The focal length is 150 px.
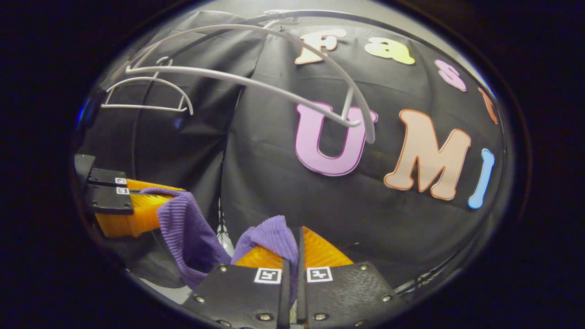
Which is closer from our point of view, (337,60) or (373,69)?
(373,69)

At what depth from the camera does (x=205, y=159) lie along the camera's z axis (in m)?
0.604

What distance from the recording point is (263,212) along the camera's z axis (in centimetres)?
59.1

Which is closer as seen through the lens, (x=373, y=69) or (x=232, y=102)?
(x=373, y=69)

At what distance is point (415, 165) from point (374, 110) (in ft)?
0.814

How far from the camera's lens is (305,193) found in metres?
0.532

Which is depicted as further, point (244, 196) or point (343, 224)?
point (244, 196)

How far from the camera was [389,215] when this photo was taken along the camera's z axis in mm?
403

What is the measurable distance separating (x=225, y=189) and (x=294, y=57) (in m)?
0.851

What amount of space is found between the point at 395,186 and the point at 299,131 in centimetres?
41.9

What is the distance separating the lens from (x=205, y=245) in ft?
0.401

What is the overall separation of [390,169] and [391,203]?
131 mm

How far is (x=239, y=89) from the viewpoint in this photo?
62.8 centimetres

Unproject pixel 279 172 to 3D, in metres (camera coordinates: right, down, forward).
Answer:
(-0.056, 0.019, 0.573)

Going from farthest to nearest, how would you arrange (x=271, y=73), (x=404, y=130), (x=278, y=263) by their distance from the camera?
1. (x=271, y=73)
2. (x=404, y=130)
3. (x=278, y=263)

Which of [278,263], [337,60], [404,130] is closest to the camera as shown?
[278,263]

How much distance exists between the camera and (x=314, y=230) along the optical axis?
0.511 m

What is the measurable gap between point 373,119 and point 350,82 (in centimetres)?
33.1

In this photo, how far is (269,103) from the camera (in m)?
0.593

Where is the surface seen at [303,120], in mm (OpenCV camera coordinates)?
(39, -212, 542)

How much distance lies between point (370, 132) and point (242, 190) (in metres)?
0.596

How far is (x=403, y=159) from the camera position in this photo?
1.230 feet

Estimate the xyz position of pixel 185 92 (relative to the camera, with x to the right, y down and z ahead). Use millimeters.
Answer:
(-448, -355, 398)
